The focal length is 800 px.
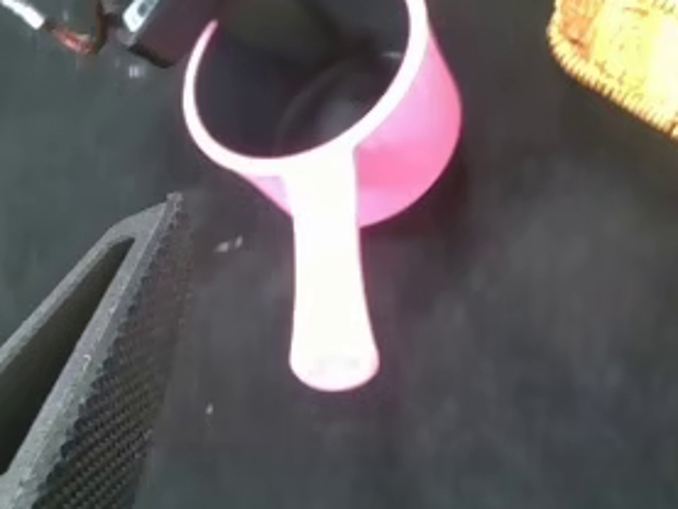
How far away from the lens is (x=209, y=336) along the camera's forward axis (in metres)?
0.296

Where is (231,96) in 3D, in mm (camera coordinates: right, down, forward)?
(-36, -55, 283)

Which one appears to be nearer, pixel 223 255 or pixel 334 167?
pixel 334 167

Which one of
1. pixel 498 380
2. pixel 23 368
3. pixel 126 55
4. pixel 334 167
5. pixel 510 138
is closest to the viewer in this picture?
pixel 23 368

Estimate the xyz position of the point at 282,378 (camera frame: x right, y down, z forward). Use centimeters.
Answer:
(-1.9, 4.4, 28.3)

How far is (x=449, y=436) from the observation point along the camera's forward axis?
260 millimetres

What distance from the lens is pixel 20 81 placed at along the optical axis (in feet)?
1.213

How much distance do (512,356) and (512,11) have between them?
5.81 inches

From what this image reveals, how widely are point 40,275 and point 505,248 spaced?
18.1cm

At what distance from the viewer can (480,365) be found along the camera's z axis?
0.268m

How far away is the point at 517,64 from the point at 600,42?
4.0 cm

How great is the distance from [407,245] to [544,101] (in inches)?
3.14

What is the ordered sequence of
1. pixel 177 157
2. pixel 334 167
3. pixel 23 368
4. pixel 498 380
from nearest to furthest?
pixel 23 368 < pixel 334 167 < pixel 498 380 < pixel 177 157

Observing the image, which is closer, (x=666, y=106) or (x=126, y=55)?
(x=666, y=106)

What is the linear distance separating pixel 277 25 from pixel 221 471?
156 mm

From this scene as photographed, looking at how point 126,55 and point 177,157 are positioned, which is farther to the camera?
point 126,55

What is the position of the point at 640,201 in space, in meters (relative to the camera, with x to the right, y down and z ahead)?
(0.109, -0.019, 0.279)

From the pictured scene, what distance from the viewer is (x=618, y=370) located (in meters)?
0.257

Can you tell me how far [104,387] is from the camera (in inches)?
3.82

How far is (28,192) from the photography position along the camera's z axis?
1.124ft

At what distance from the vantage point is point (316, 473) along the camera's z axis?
26.5 centimetres

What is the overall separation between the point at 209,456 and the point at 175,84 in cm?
16.0

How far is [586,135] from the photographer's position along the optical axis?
29.5 centimetres
